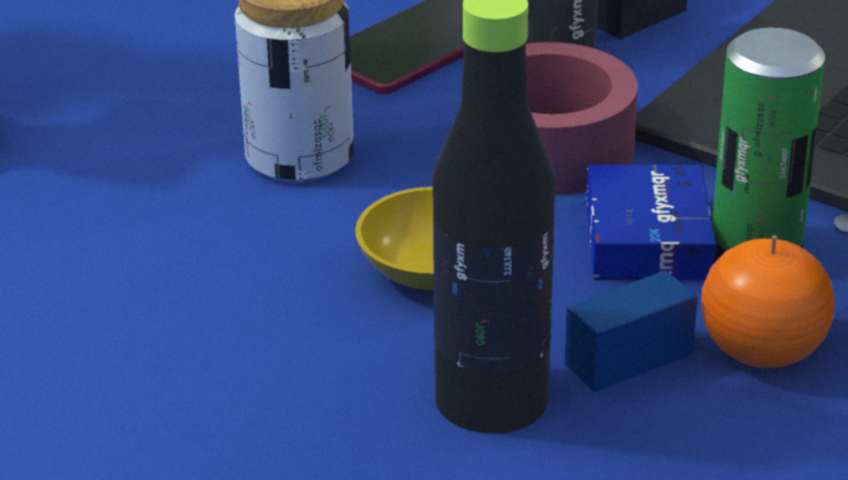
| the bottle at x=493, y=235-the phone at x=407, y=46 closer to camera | The bottle. |
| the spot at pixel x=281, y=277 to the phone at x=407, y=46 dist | 27.1 centimeters. |
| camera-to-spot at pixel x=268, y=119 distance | 118.8 centimeters. |
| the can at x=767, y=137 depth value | 107.5 centimeters. |
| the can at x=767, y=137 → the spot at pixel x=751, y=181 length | 3.0 centimeters. |
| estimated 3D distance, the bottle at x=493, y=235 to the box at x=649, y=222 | 20.6 centimeters. |
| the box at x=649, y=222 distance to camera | 112.6 centimeters. |
